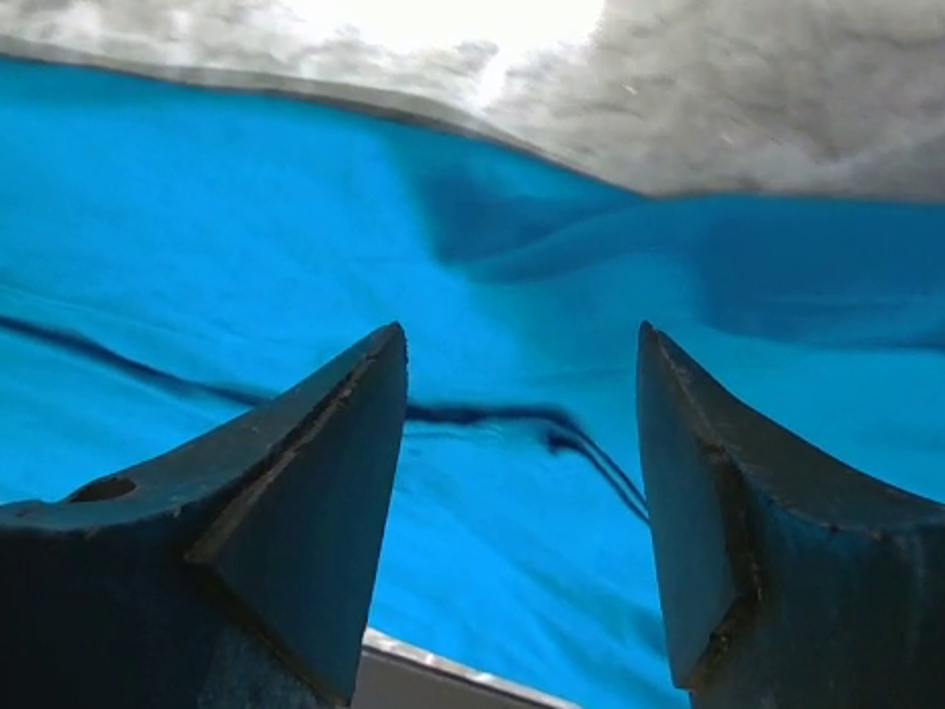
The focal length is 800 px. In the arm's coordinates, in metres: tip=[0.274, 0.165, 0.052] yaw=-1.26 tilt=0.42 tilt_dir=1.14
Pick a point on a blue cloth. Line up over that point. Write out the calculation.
Blue cloth: pixel (120, 254)
Where the gripper would land: (572, 248)
Gap right in the image ≈ -0.137 m
Gap up in the image ≈ -0.032 m
Image right, in the arm's axes = (cos(yaw), sin(yaw)) = (cos(-1.26), sin(-1.26)) = (0.306, -0.952)
Image up, in the arm's axes = (-sin(yaw), cos(yaw)) = (0.952, 0.306)
Move = gap right × image right + gap up × image up = -0.137 × (0.306, -0.952) + (-0.032) × (0.952, 0.306) = (-0.072, 0.121) m
Goal = tip + move = (0.274, 0.165) + (-0.072, 0.121) = (0.202, 0.286) m
Length of the move = √((-0.072)² + 0.121²) = 0.141 m
Lined up already (within 0.02 m)? 0.141 ≥ 0.02, so no
